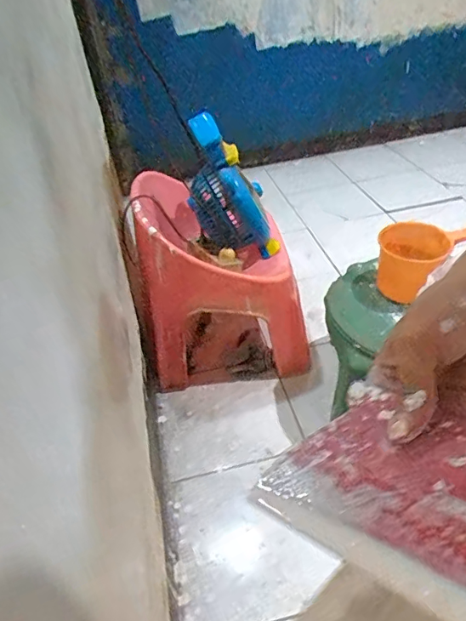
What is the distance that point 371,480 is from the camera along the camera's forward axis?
0.263 meters

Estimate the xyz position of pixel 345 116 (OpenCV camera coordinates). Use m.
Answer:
(0.485, -0.833, 2.109)

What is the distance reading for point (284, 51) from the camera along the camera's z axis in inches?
75.34

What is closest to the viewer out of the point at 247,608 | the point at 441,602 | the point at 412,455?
the point at 441,602

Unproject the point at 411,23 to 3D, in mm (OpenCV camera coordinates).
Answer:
(708, -1141, 1946)

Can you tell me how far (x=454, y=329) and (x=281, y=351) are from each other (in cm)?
93.5

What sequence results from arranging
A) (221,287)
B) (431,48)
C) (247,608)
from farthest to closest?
1. (431,48)
2. (221,287)
3. (247,608)

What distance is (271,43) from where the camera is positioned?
1.896 metres

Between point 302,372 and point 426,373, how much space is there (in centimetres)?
92.6

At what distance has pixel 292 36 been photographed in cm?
192.2

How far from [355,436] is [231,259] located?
0.798 m

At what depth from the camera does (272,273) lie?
1056 millimetres

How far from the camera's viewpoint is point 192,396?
115.5 centimetres

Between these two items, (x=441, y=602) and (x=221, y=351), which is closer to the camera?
(x=441, y=602)

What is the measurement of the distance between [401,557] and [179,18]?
6.424 ft

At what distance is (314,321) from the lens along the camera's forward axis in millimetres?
1381

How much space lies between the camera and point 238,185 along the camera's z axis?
105.8 cm

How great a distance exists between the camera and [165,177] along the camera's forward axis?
1.162 metres

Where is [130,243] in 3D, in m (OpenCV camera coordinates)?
(-0.211, -0.137, 1.006)

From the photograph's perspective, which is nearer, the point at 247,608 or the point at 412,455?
the point at 412,455

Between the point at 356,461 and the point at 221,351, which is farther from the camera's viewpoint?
the point at 221,351

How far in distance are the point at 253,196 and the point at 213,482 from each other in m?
0.619

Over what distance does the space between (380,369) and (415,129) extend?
210.1 cm
